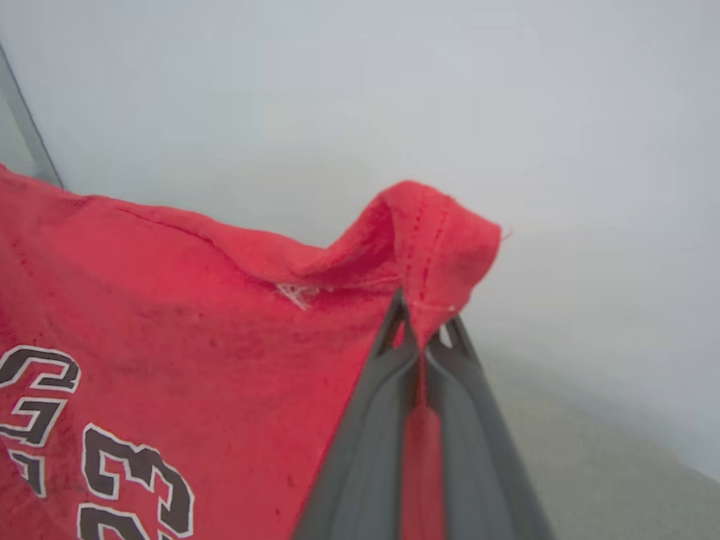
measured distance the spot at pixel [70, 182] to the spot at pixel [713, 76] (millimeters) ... 1186
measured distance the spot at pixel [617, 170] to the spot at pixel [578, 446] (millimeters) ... 295
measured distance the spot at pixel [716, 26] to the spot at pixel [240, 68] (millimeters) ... 539
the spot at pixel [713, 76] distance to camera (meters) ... 0.30
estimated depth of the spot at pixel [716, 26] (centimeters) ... 28
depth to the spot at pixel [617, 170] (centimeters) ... 37
